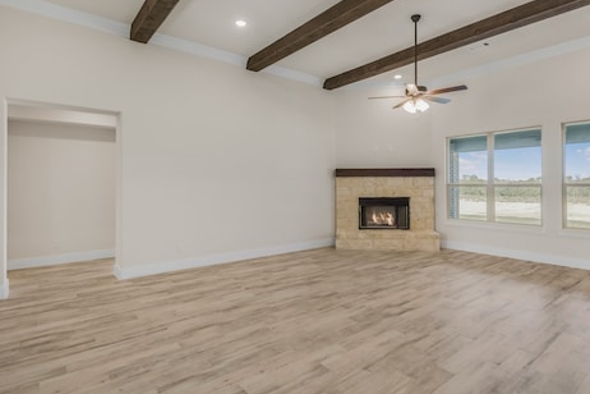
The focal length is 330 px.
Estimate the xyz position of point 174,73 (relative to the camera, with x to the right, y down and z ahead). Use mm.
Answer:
(-1802, -1887, 4947)

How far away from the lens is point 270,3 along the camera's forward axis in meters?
3.79

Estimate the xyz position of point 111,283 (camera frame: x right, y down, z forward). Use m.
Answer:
(-2.38, 1.11, 4.56)

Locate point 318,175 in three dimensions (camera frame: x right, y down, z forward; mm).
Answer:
(524, -468, 6761)

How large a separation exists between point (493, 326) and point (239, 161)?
4.28m

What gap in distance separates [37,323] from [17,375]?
3.37 ft

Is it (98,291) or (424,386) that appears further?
(98,291)

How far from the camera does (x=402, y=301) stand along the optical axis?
3585 mm

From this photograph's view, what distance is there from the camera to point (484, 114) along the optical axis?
5.68 metres

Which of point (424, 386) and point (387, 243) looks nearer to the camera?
point (424, 386)

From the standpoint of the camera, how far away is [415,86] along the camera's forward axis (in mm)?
4198

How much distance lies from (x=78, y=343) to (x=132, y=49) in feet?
12.2

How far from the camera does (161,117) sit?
192 inches

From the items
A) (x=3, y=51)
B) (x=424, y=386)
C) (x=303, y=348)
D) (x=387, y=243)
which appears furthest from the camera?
(x=387, y=243)

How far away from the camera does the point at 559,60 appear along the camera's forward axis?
185 inches

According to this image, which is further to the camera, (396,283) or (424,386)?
(396,283)

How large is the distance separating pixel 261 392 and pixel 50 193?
536 cm

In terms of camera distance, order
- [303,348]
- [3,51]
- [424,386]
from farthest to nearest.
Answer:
[3,51] > [303,348] > [424,386]

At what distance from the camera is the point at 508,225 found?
18.1 ft

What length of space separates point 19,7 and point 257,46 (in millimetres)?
2871

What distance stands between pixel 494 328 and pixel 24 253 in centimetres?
659

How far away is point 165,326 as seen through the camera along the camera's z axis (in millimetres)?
3161

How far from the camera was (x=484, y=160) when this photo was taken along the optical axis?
5946 mm
